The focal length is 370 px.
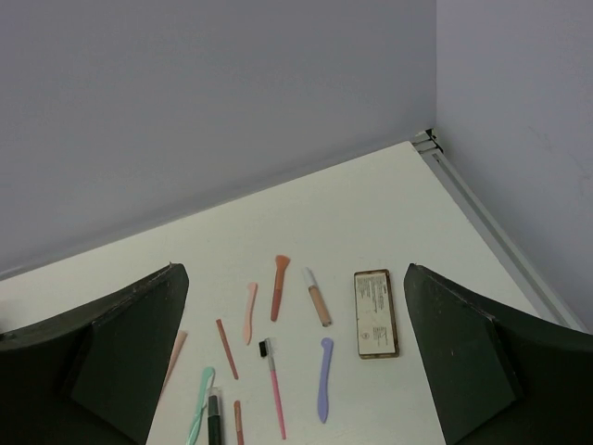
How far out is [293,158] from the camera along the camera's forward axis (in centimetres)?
75.9

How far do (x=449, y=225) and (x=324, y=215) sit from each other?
0.208 meters

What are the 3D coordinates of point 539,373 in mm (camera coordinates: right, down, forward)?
(45, 28, 66)

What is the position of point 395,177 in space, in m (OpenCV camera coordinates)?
(0.187, -0.080, 0.669)

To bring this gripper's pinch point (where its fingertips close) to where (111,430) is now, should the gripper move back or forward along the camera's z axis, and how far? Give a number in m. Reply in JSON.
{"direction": "back", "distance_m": 0.059}

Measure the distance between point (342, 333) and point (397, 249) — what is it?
0.519 feet

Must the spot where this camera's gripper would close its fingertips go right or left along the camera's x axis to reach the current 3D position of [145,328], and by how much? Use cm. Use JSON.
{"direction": "left", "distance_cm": 4.5}

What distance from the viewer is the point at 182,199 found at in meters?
0.790

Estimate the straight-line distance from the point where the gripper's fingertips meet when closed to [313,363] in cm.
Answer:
37.6

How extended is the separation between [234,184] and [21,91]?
0.392m

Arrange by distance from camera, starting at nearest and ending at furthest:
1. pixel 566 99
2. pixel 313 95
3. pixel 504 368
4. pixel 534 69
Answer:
pixel 504 368, pixel 566 99, pixel 534 69, pixel 313 95

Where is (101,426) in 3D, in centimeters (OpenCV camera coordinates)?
(-4.5, 4.9, 8.5)

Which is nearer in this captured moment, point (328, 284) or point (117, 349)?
point (117, 349)

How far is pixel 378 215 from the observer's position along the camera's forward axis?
62.1cm

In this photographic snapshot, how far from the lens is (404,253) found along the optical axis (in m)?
0.558

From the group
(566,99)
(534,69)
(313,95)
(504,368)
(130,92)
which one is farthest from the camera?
(313,95)

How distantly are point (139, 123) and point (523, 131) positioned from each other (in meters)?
0.602

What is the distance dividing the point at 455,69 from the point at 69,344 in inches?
26.13

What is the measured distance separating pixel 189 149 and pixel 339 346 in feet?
1.491

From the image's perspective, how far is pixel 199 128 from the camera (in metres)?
0.673

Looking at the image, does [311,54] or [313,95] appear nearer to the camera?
[311,54]

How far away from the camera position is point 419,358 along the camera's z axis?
17.78 inches

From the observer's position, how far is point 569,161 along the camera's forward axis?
0.406 m

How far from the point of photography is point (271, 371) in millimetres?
491

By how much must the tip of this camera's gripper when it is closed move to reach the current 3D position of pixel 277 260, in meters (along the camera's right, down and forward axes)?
(-0.026, 0.046, 0.466)

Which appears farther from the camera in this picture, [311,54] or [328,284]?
[311,54]

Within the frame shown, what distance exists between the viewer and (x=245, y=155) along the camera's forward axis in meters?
0.734
